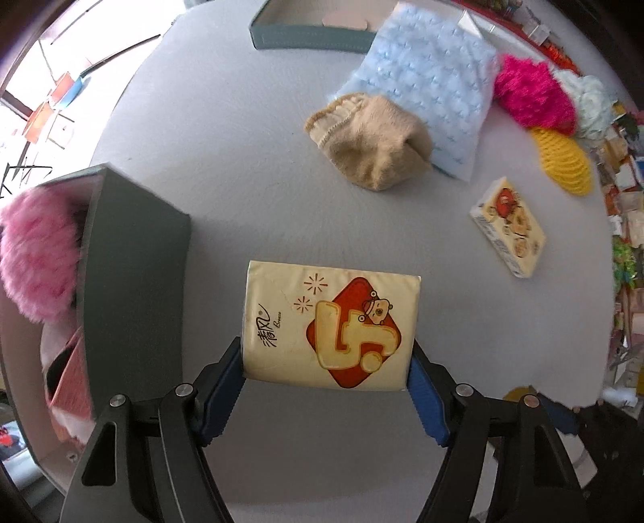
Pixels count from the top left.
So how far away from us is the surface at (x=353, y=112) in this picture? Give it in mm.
The camera is separated from the surface at (x=353, y=112) by 146 mm.
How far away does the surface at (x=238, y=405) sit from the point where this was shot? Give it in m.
The surface at (x=238, y=405) appears at a camera distance of 0.165 m.
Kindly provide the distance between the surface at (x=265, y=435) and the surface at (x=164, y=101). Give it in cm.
The distance separating the surface at (x=265, y=435) and the surface at (x=164, y=101) is roughly 33.8 cm.
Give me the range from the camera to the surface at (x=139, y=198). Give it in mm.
The depth of the surface at (x=139, y=198) is 105 mm.
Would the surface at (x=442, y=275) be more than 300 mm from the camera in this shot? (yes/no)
no
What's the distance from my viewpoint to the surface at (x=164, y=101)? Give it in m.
The surface at (x=164, y=101) is at a depth of 0.176 m.
